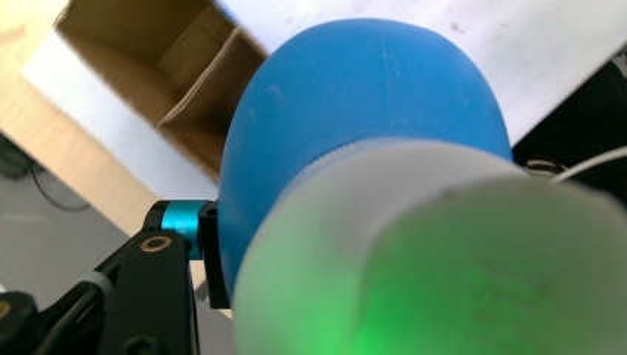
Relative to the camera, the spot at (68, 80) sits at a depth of 0.389 m.
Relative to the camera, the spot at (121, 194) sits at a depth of 0.423 m.
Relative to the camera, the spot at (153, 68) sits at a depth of 0.361 m.
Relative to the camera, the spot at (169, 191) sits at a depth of 0.415 m.
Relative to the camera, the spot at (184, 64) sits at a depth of 0.385 m.
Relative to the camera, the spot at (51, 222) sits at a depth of 1.189 m.
